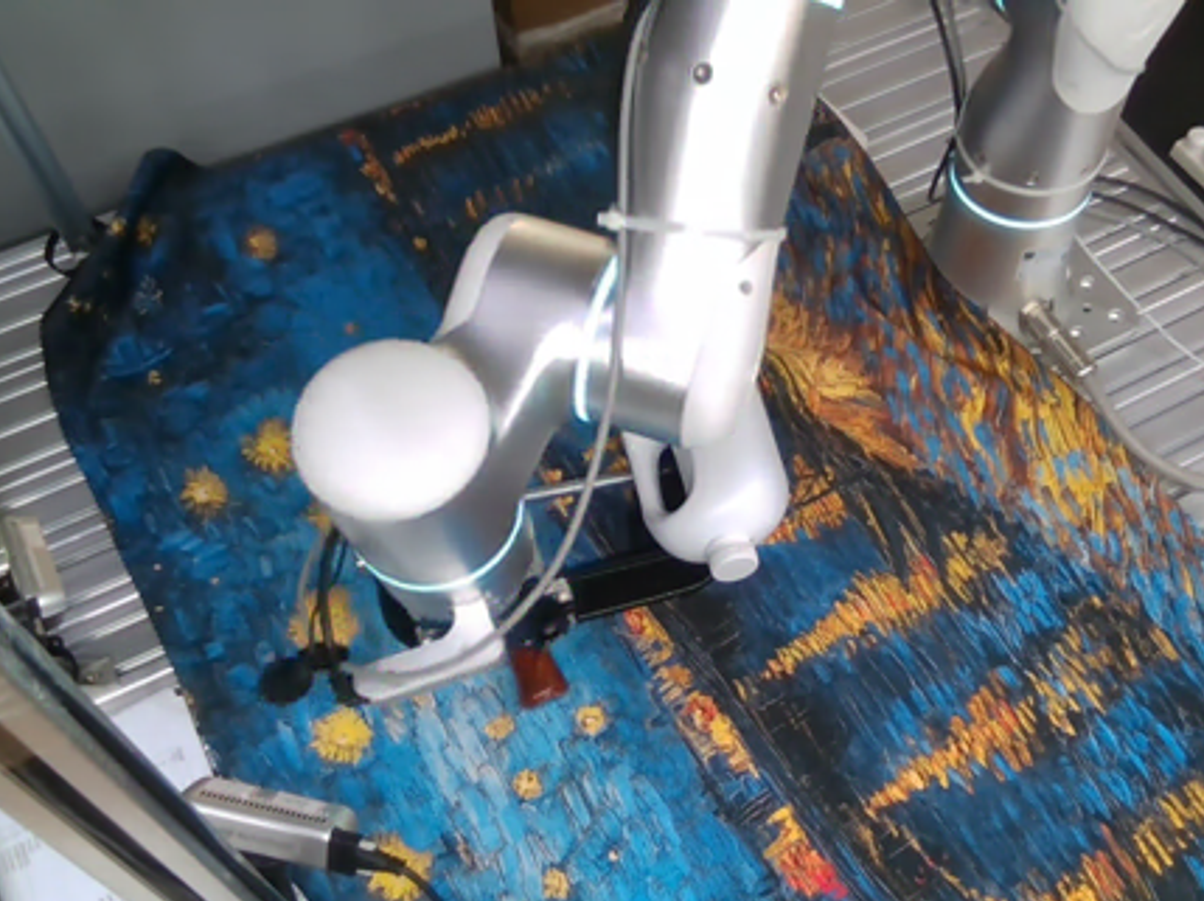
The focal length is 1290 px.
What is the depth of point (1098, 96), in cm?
98.9
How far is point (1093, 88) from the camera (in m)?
0.97
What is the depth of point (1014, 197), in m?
1.08
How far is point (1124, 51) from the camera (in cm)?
95.0
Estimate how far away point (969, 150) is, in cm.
108.4
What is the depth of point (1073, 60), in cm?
94.1
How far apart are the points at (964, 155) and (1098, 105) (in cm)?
13.1
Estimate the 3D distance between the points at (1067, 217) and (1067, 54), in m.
0.20
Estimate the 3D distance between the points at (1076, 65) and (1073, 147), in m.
0.10
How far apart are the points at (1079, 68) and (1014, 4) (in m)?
0.07
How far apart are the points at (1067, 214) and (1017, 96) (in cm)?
14.0
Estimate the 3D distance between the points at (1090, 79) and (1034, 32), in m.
0.06
